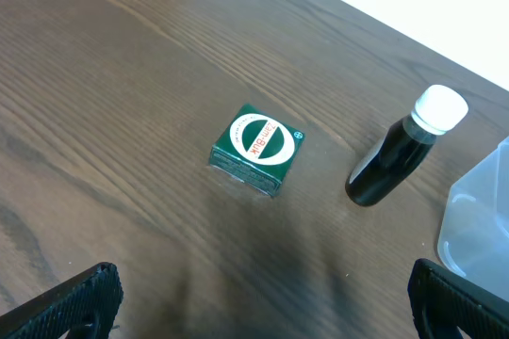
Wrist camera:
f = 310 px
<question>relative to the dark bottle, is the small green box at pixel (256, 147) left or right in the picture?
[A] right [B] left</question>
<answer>[B] left</answer>
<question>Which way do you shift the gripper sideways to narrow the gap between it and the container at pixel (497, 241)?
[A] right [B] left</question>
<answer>[A] right</answer>
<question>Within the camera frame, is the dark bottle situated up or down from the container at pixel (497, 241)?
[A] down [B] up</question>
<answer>[B] up</answer>
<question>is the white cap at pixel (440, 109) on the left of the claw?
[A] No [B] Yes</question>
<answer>[A] No</answer>
